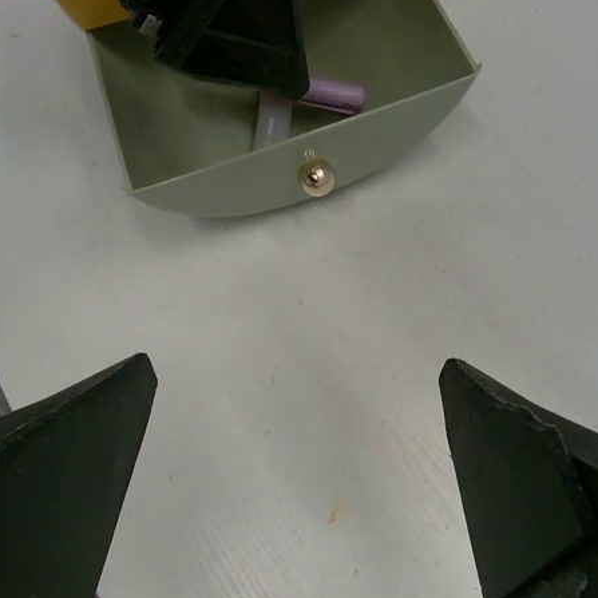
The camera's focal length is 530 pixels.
Prompt: How far should the end effector advance along its axis to be level with the larger brass knob in cm? Round it. Don't use digits.
Response: nineteen centimetres

Prompt: What's the depth of the purple eraser in this frame in cm? Round it. Don't use digits.
Response: thirty-six centimetres

Prompt: Measure the sideways offset of the purple eraser from the jaws. In cm, please. Round it. Don't use digits.
Response: right: two centimetres

Prompt: Is the larger brass knob on the gripper's line, within 5 centimetres? Return a boolean.
Response: false

